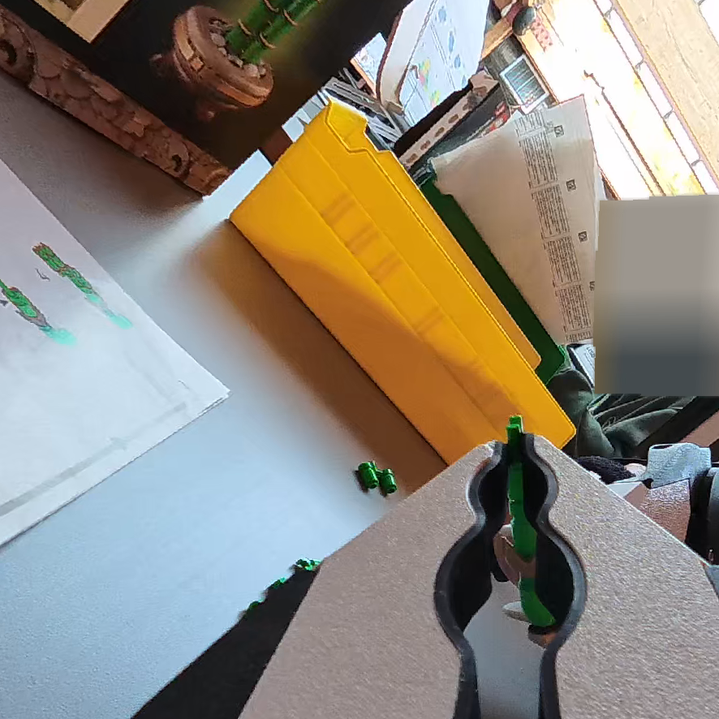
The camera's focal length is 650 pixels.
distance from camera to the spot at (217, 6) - 39.4 centimeters
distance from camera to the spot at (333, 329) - 50.8 centimeters
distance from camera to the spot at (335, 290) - 49.9 centimeters
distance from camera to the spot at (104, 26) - 37.8 centimeters
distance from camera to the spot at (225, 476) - 27.0 centimeters
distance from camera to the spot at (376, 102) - 139.7 centimeters
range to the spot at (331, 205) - 48.0 centimeters
